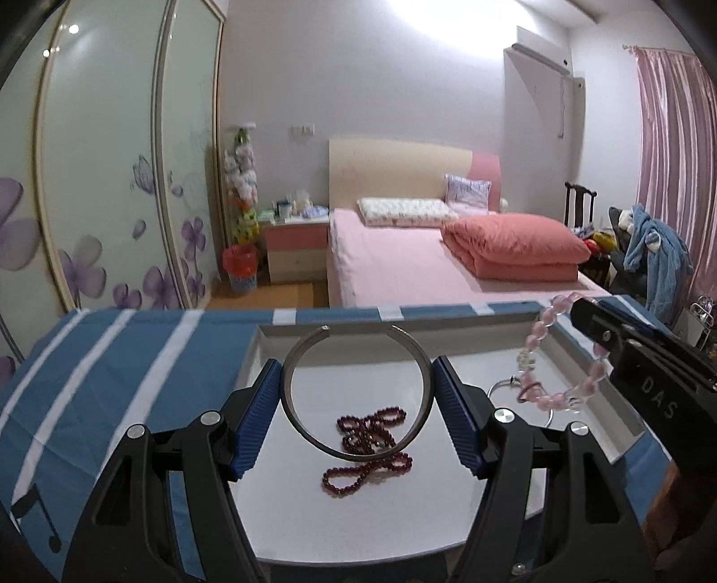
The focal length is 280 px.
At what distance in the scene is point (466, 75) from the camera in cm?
166.3

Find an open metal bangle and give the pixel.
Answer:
(358, 453)

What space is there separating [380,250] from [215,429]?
4.341 ft

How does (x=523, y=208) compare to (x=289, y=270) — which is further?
(x=523, y=208)

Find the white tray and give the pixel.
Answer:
[250,372]

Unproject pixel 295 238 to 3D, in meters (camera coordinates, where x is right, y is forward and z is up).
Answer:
(-0.422, 1.817, 0.357)

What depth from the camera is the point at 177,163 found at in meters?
1.18

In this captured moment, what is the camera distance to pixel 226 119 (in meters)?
1.64

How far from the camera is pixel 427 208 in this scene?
182.0cm

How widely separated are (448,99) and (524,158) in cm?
92.2

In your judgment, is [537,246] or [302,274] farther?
[302,274]

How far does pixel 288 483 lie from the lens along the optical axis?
147 mm

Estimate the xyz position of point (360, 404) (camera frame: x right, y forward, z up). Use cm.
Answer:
(0.3, 21.4, -9.3)

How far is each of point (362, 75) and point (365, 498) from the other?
90.92 inches

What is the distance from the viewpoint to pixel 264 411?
0.09 metres

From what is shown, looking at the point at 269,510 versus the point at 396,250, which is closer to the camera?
the point at 269,510

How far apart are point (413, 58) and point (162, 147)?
1.90 m

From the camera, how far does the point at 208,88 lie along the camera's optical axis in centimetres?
135.0

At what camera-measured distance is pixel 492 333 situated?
0.28 metres
